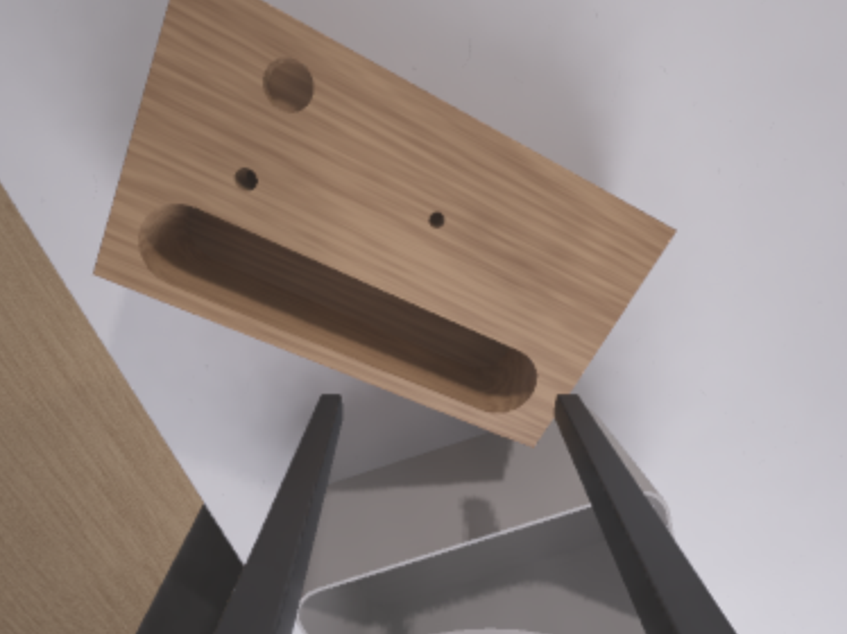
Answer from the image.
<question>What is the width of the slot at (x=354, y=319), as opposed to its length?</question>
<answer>0.029m</answer>
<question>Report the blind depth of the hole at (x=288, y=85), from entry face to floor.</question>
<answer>0.007m</answer>
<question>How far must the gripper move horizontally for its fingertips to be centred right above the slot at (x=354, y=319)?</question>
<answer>0.040m</answer>
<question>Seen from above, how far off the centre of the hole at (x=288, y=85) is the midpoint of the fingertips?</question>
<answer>0.112m</answer>
